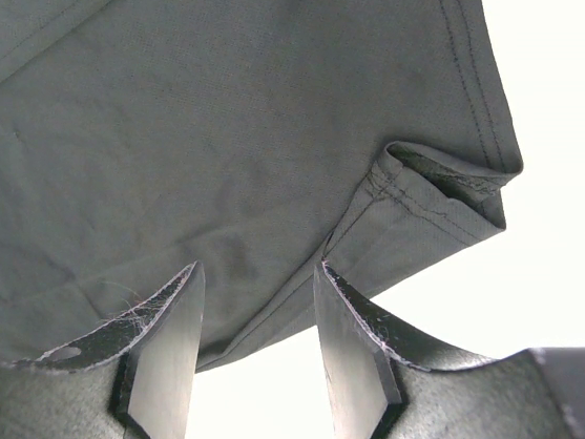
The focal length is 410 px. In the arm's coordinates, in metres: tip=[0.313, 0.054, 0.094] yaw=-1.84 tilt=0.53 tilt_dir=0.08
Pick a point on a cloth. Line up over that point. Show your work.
Cloth: at (140, 121)
Going straight down, the gripper lands at: (288, 201)
Gap right in the picture ≈ -0.081 m
Gap up in the picture ≈ 0.042 m
Picture right, in the arm's axes = (cos(yaw), sin(yaw)) = (cos(-1.84), sin(-1.84)) = (-0.266, -0.964)
Picture up, in the arm's axes = (-sin(yaw), cos(yaw)) = (0.964, -0.266)
Move = gap right × picture right + gap up × picture up = -0.081 × (-0.266, -0.964) + 0.042 × (0.964, -0.266) = (0.062, 0.067) m
Target = tip + move = (0.313, 0.054) + (0.062, 0.067) = (0.375, 0.121) m
Length of the move = √(0.062² + 0.067²) = 0.091 m
Lined up before the move (within 0.02 m)? 0.091 ≥ 0.02, so no
